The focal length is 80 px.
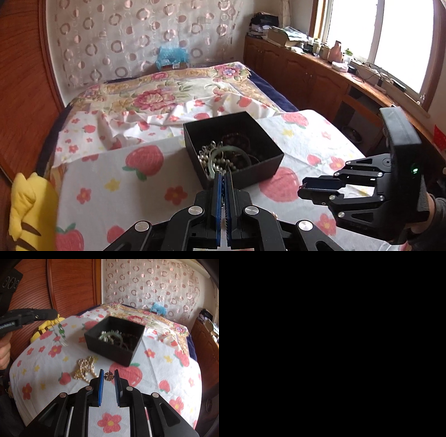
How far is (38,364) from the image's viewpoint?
0.20m

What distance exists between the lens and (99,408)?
0.13 meters

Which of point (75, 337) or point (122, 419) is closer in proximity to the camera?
point (122, 419)

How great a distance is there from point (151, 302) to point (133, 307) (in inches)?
18.06

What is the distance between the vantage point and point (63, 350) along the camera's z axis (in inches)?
9.40

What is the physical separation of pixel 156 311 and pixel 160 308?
118 mm

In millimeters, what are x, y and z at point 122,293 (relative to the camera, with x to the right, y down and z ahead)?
(331, -1398, 1676)

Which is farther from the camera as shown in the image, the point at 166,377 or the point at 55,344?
the point at 55,344

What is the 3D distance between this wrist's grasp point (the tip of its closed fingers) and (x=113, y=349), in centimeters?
6.5

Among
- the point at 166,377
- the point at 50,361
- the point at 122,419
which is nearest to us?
the point at 122,419

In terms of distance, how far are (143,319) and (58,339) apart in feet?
3.31

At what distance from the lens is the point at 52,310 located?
0.351ft

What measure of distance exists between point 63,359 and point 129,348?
0.19 metres

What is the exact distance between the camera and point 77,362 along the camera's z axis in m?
0.21

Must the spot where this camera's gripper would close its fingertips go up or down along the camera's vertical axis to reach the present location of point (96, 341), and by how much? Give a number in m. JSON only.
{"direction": "up", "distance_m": 0.060}

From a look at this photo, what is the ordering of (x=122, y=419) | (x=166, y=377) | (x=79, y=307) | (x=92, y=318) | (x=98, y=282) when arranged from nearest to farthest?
(x=122, y=419) < (x=166, y=377) < (x=92, y=318) < (x=79, y=307) < (x=98, y=282)

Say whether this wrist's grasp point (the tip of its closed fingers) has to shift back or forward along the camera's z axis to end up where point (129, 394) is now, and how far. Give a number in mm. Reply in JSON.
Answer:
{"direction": "back", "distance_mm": 57}

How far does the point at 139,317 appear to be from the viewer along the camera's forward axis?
1031mm

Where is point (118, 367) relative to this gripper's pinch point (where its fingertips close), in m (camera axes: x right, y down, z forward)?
(0.022, 0.003, 0.069)

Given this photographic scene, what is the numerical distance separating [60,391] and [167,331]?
110.5cm

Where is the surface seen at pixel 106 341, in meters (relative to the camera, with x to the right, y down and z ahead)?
(-0.006, -0.020, 0.177)

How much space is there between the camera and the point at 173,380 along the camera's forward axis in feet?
0.54

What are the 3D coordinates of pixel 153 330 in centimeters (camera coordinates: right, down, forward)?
(47.1, -22.1, 79.6)

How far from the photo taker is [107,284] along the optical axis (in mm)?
1639

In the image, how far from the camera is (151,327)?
2.823 ft

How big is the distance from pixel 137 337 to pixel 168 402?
211 mm

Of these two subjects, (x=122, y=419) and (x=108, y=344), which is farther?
(x=108, y=344)
